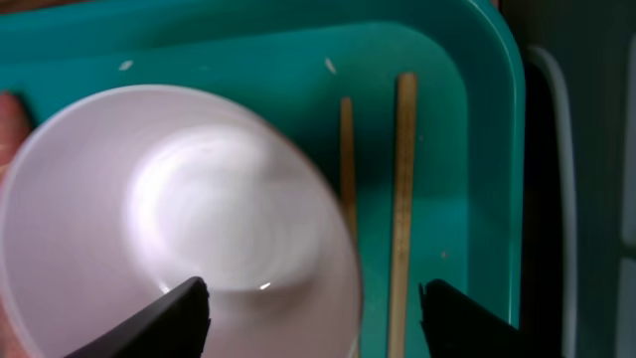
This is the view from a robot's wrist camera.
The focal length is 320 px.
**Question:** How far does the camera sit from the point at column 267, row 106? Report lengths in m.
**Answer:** 0.132 meters

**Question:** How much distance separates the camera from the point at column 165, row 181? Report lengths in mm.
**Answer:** 141 millimeters

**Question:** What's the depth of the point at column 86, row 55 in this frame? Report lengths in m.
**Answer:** 0.136 meters

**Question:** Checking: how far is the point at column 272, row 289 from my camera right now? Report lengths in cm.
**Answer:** 14.6 centimeters

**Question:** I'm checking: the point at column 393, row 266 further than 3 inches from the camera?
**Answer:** yes

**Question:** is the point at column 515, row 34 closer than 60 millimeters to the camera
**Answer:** no

